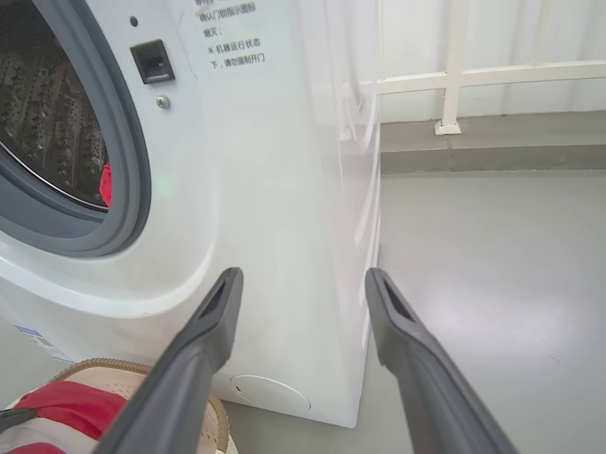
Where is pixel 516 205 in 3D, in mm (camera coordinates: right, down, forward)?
(498, -49, 724)

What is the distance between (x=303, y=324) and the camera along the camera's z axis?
262 mm

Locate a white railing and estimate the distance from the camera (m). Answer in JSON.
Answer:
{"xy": [521, 72], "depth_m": 0.786}

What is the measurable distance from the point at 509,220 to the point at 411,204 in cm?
21.5

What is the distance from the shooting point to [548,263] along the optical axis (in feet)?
1.912

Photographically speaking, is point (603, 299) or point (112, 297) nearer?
point (112, 297)

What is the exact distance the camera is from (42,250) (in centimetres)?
34.1

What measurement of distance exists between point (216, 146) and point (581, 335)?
589 millimetres

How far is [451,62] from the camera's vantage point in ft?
2.652

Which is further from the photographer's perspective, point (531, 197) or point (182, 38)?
point (531, 197)

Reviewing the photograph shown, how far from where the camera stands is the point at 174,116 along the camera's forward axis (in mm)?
190

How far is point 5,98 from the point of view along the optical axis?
1.423 ft

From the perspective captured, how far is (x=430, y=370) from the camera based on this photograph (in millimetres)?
65

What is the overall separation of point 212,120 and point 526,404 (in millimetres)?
507

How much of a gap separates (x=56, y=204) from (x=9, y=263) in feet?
0.334

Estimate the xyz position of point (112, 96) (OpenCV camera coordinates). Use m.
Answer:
(-0.122, -0.084, 0.190)

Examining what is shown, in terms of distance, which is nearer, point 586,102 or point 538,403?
point 538,403

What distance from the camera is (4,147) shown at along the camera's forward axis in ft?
1.197
